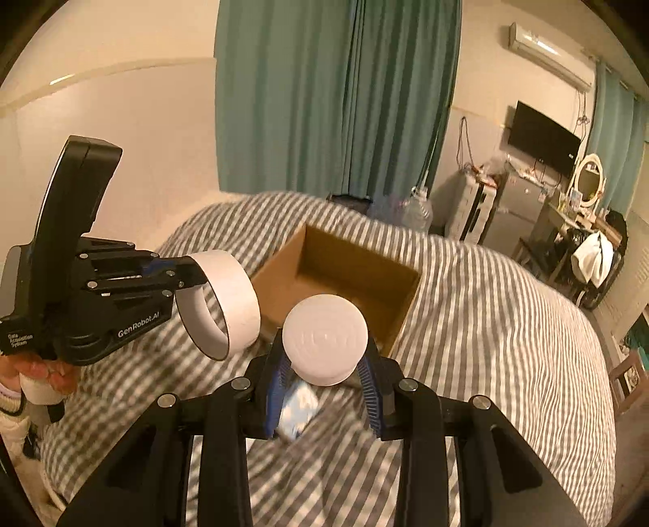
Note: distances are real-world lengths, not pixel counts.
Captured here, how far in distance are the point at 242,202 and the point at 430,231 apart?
1.95m

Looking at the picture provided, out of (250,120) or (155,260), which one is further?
(250,120)

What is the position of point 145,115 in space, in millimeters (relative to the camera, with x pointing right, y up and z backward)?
(-519, 454, -477)

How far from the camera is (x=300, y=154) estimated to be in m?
1.59

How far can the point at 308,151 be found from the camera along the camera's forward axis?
64.39 inches

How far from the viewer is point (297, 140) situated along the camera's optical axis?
4.838 ft

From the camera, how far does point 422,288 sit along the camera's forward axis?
470mm

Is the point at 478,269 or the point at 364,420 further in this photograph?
the point at 478,269

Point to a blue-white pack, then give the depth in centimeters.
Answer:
[298, 408], 29.3 centimeters

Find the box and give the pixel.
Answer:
(357, 272)

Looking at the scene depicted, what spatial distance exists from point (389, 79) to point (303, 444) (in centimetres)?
250.5

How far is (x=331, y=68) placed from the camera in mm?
1469

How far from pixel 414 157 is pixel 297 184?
118.8cm

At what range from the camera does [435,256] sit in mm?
505

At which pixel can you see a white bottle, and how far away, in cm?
(325, 337), 9.0 cm

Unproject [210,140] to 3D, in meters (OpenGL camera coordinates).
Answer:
(-0.435, 0.501, -0.791)

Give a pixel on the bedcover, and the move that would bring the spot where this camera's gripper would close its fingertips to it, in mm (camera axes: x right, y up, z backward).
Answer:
(487, 324), offset (283, -56, -232)

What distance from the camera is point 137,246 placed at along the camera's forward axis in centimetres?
62.8

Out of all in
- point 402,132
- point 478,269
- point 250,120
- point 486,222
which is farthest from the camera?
point 402,132

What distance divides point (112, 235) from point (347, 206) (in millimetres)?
1994

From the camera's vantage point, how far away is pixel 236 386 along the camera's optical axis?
72 mm
